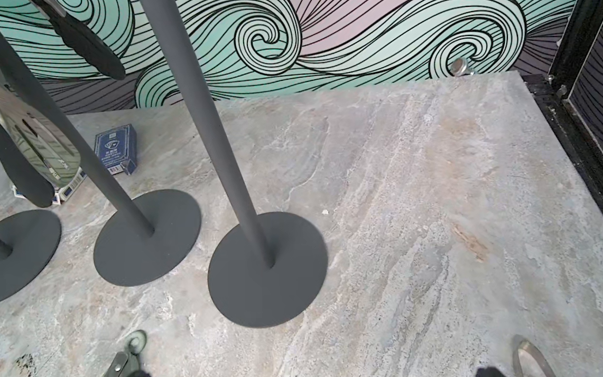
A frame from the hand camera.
Q: depth of the point at (121, 116)
A) 1.368 m B) 2.827 m C) 0.662 m D) 5.841 m
A: C
Q: So how far away from us is the point at (344, 129) in this picture?
A) 0.906 m B) 0.558 m
A: B
Q: Distance of the point at (563, 72) from the lens?
A) 0.547 m B) 0.268 m
A: A
Q: Determine whether the point at (297, 137) is positioned farther from the camera than the point at (361, 191).
A) Yes B) No
A: A
Q: Guess how far the point at (156, 134) is from the lens.
A) 0.610 m B) 0.409 m
A: A
Q: Looking at this photo, what's the depth of the point at (354, 194)?
A) 1.338 m B) 0.796 m C) 0.281 m D) 0.473 m
A: D
Q: Distance between the point at (354, 194) and the point at (563, 72) please
A) 0.387 m B) 0.795 m
A: A
